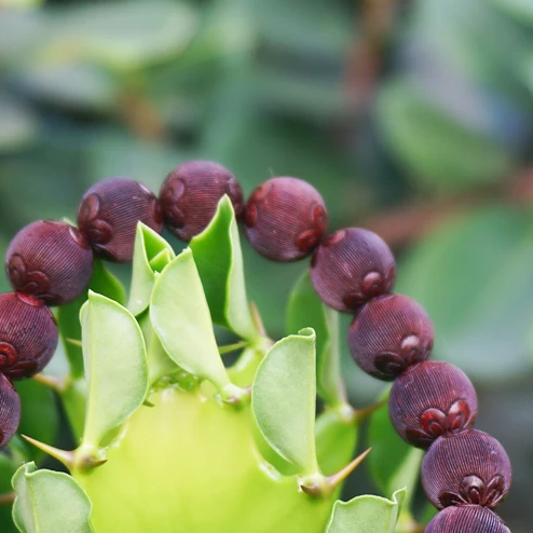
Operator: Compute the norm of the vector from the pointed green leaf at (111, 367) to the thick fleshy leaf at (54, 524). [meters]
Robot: 0.023 meters
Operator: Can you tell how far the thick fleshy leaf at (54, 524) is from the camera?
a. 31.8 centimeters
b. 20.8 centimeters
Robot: b.
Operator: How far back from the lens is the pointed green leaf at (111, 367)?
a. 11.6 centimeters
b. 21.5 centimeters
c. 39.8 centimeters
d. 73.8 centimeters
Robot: b.
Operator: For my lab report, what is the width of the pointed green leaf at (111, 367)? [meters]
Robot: 0.008 meters
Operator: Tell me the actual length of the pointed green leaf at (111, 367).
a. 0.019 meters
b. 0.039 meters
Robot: a.
